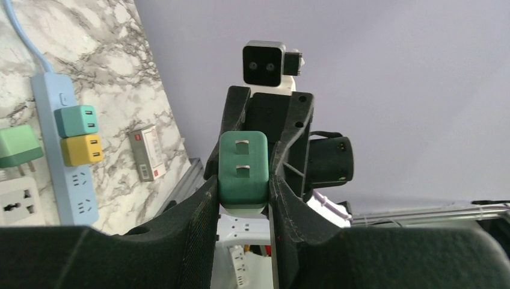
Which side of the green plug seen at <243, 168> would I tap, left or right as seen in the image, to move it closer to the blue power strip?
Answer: right
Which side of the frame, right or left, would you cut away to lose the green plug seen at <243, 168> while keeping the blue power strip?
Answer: right
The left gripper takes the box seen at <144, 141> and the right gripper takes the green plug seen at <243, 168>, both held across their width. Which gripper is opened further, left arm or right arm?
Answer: left arm
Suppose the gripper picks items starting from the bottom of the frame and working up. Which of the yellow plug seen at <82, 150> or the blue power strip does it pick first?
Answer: the yellow plug
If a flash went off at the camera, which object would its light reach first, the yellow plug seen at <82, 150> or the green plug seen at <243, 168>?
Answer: the green plug
